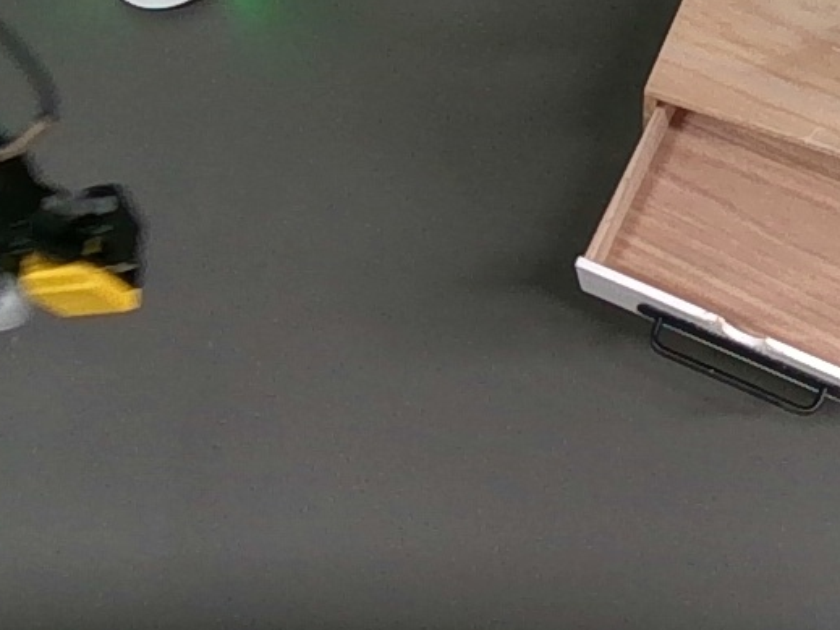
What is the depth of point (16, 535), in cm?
104.6
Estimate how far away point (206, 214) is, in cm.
116.9
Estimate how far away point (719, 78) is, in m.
0.96
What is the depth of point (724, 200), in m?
1.01
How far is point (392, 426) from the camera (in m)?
1.08
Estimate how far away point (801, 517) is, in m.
1.03
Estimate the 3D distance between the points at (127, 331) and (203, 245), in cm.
12.1
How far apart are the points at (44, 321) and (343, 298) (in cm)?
32.1
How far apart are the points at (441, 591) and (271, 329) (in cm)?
33.2
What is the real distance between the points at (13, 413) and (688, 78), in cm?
76.7
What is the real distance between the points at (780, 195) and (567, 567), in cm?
41.3
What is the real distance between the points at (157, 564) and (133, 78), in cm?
56.7
